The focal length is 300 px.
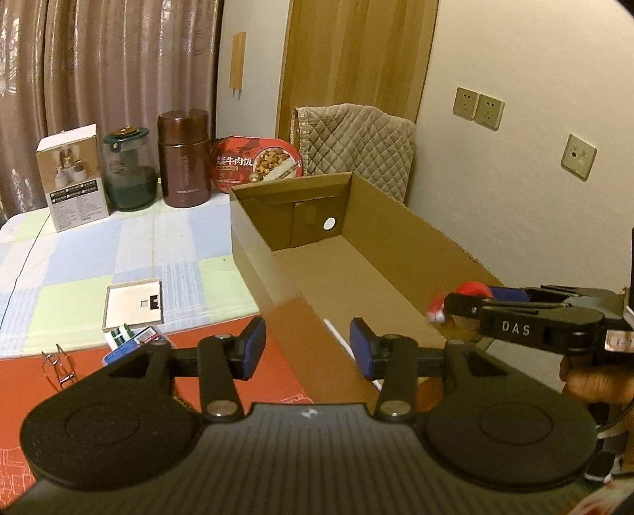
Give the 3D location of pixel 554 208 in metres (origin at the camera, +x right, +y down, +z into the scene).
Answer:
(0.621, -0.112, 0.558)

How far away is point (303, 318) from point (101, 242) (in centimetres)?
43.3

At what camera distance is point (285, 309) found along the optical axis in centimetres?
28.4

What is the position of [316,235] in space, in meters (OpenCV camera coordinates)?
(0.011, -0.030, 0.519)

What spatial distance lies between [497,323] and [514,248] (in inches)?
27.78

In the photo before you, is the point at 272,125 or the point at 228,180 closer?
the point at 228,180

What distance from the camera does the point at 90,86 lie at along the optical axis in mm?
915

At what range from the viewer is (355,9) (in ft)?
1.88

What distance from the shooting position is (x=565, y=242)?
545 millimetres

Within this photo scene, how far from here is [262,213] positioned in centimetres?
43.6

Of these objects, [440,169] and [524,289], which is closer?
[524,289]

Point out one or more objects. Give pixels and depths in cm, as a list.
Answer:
- white carton [73, 178]: 42.2 cm
- green-lidded jar [129, 170]: 49.4 cm
- flat white box [132, 303]: 35.9 cm
- table [118, 253]: 43.6 cm
- brown flask [184, 158]: 52.4 cm
- red meal tub [258, 162]: 61.3 cm

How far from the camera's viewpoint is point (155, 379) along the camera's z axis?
6.8 centimetres

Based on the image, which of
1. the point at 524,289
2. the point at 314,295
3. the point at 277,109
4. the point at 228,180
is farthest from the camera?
the point at 277,109

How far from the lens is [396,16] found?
2.060 feet

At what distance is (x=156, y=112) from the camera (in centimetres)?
114.5

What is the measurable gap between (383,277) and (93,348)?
0.44 m

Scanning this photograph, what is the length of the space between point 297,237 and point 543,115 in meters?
0.69
